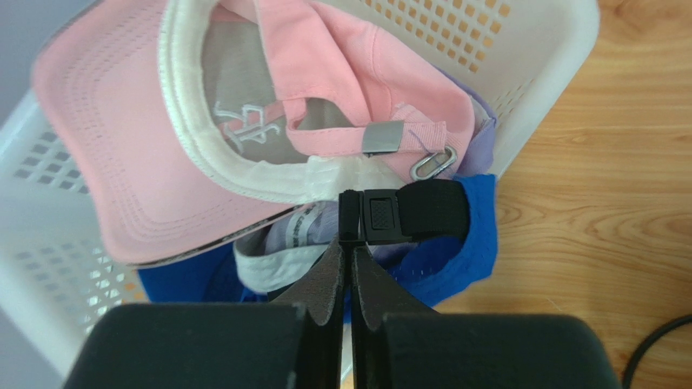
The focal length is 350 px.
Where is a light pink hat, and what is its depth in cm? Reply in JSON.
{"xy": [222, 104], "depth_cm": 26.4}
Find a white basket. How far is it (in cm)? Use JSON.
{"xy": [512, 45], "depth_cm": 22.5}
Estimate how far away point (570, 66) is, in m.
0.181
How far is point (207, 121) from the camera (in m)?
0.248
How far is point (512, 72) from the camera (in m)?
0.228
